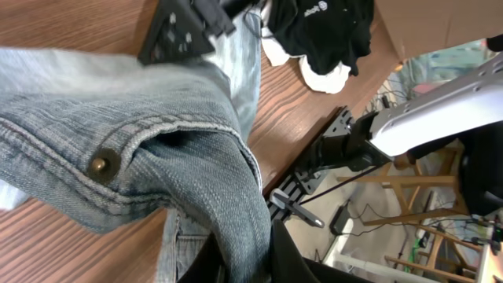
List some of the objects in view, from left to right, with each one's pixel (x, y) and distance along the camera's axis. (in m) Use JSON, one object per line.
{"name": "black cloth", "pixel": [329, 33], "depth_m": 0.590}
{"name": "white cloth", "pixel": [332, 82], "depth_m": 0.585}
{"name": "cardboard box", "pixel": [415, 27], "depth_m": 0.713}
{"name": "wooden chair", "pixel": [446, 175], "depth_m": 1.342}

